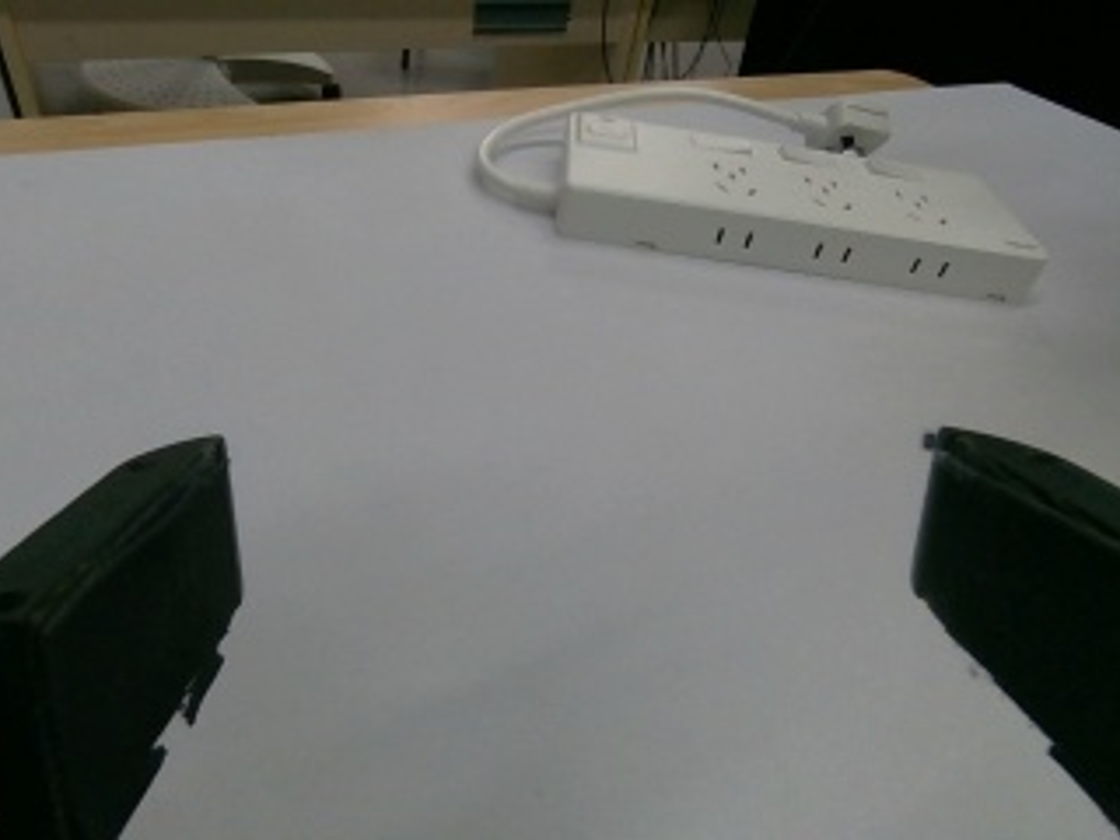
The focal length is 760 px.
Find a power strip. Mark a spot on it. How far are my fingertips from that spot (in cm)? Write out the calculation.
Where the fingertips would meet: at (562, 470), depth ≈ 11.4 cm
Power strip: at (792, 208), depth ≈ 33.3 cm
Ahead = object depth − fingertip depth = 33.3 − 11.4 = 21.9 cm
Right of the fingertips ≈ 12.0 cm
Down from the fingertips ≈ -10.1 cm
Straight-line distance = √(ahead² + right² + down²) = √(21.9² + 12.0² + (-10.1)²) = 26.9 cm
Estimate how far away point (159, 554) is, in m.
0.07
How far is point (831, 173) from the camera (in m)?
0.36
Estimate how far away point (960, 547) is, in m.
0.08
